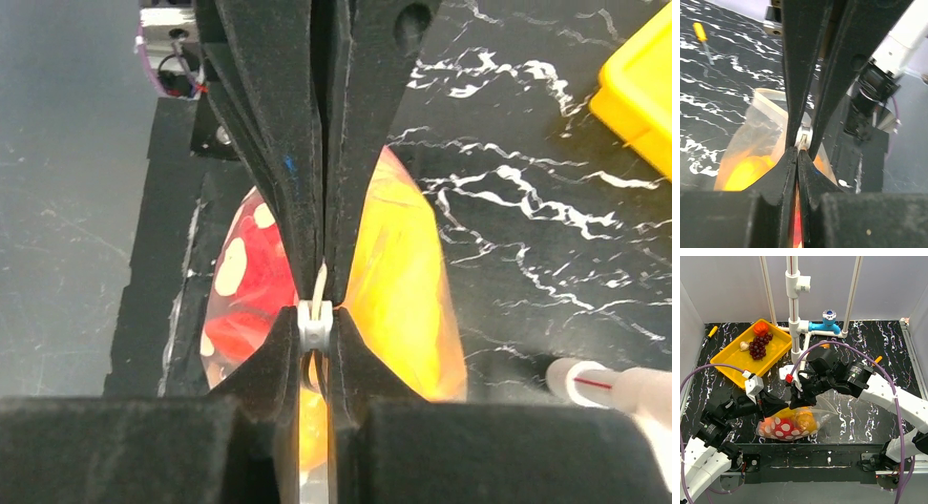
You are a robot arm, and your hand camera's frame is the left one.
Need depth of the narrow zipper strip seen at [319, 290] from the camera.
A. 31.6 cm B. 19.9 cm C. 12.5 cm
C
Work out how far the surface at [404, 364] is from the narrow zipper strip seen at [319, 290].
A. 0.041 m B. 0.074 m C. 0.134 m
B
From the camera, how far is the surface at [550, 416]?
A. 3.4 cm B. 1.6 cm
A
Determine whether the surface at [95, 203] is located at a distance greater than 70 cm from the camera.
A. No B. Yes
A
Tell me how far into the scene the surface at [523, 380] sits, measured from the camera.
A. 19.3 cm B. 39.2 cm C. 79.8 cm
B
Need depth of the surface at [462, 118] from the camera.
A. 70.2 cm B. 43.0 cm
B
